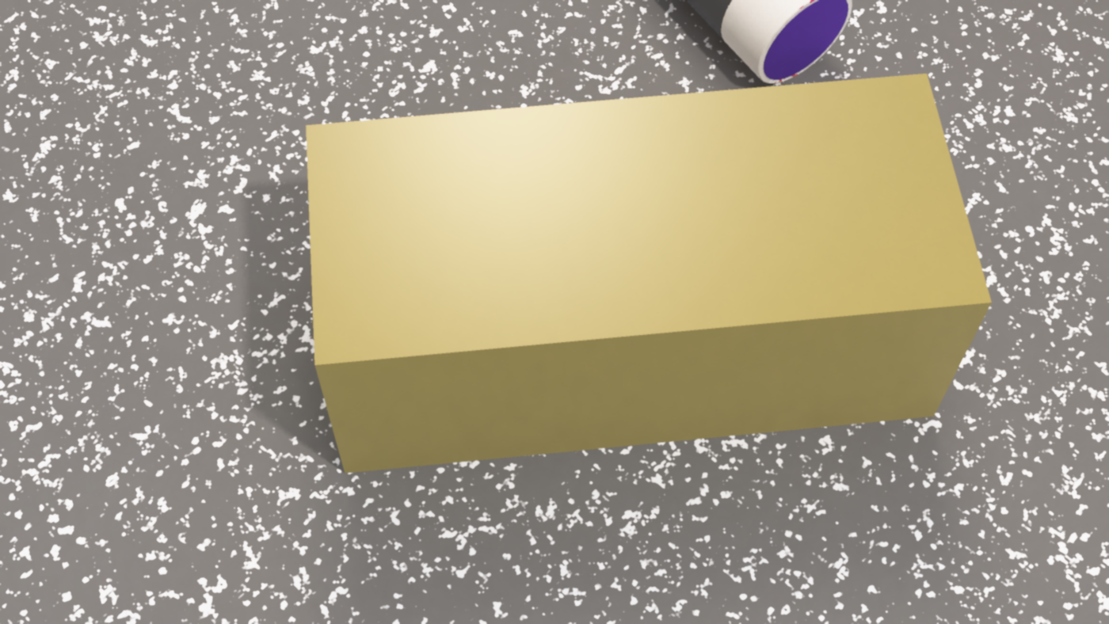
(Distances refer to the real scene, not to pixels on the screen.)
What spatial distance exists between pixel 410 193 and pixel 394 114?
2.73 inches

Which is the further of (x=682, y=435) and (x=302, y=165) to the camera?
(x=302, y=165)

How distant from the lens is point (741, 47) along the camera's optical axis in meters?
0.34

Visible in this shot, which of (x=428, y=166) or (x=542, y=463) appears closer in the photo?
(x=428, y=166)

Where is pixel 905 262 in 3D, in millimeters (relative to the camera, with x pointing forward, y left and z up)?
(273, -61, 9)

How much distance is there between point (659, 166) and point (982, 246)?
0.09 meters

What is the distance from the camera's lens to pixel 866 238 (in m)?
0.28

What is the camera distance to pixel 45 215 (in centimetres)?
33.0

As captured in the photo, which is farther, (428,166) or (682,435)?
(682,435)

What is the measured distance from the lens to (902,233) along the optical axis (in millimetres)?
276

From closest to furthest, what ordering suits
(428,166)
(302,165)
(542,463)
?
1. (428,166)
2. (542,463)
3. (302,165)

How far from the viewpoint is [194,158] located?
33.8 cm

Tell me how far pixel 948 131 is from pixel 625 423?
4.19 inches

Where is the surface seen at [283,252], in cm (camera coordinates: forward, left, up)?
(32.6, 5.7, 1.3)

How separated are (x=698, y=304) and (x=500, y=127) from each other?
0.05 m

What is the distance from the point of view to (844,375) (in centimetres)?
28.8

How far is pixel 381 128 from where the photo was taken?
28.6cm

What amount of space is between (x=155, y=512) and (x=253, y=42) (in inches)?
4.51

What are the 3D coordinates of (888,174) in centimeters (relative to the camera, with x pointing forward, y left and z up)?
(28.2, -6.0, 2.5)

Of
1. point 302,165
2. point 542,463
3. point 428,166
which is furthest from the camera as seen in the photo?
point 302,165

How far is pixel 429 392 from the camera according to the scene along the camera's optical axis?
0.903ft

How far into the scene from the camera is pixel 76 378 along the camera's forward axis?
31.1 centimetres

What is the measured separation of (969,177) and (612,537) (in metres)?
0.11
